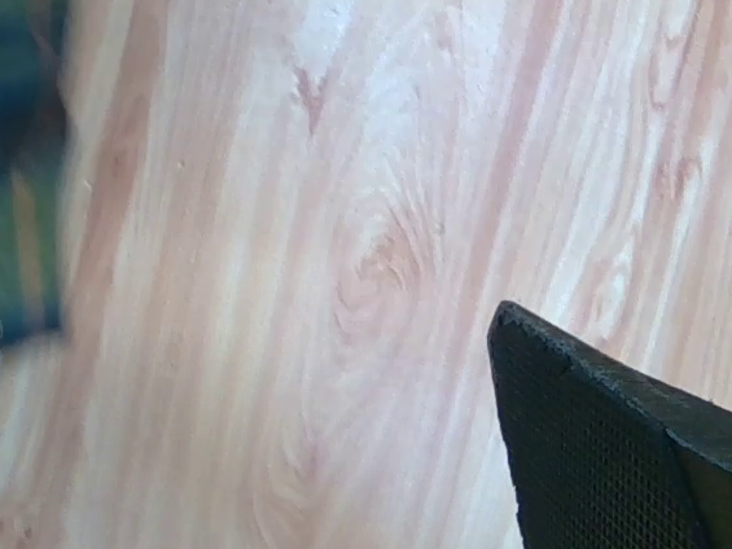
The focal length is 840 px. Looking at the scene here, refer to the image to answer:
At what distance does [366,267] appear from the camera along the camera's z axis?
31.5 centimetres

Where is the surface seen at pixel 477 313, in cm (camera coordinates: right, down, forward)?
(4.0, 1.4, 32.6)

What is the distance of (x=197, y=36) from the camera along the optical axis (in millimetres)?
295

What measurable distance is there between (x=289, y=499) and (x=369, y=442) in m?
0.037

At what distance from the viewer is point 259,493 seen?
316 mm

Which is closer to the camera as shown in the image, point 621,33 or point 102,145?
point 102,145

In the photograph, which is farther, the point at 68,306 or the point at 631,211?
the point at 631,211

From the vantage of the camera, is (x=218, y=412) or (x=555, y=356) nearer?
(x=555, y=356)

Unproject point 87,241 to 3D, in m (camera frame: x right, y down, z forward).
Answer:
(-0.101, -0.012, 0.295)

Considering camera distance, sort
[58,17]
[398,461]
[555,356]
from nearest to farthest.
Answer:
[555,356]
[58,17]
[398,461]

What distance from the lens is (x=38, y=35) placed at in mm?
284

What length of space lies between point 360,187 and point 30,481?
163 millimetres

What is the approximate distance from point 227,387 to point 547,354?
20.1 centimetres

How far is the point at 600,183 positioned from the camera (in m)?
0.330

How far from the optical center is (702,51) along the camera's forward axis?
1.091 ft

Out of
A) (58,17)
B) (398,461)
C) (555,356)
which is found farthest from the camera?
(398,461)

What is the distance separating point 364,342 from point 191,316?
0.065 metres

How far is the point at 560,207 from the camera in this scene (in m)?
0.328

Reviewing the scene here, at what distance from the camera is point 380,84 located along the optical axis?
0.310 meters

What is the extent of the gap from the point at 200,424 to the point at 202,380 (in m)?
0.016

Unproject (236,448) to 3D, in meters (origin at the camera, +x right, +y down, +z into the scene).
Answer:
(-0.049, 0.064, 0.313)

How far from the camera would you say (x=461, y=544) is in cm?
33.3

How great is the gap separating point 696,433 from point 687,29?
272 millimetres
